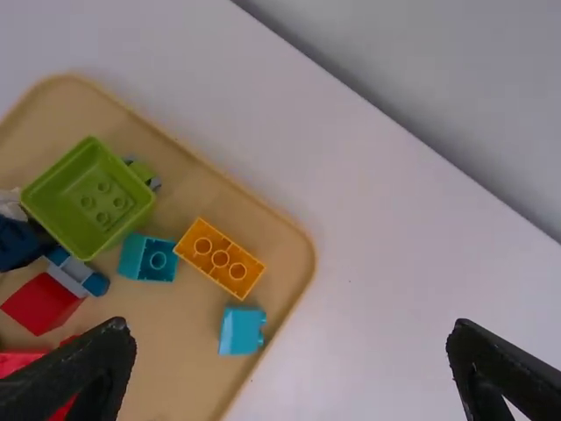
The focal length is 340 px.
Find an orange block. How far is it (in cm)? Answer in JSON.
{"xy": [220, 259], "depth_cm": 26.2}
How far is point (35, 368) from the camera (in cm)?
6.4
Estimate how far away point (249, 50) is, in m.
0.303
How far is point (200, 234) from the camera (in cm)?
26.1
